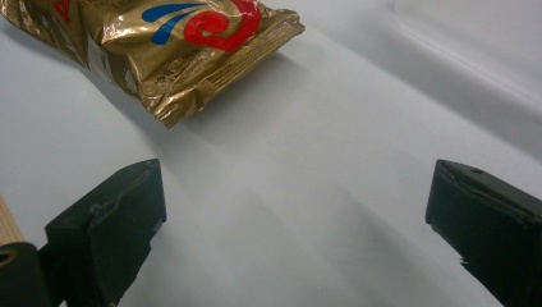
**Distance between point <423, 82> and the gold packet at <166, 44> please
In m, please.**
0.144

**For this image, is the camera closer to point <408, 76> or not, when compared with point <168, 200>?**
no

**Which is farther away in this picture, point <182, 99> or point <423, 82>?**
point <423, 82>

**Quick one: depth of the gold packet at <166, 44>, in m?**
0.118

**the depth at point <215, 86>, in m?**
0.123

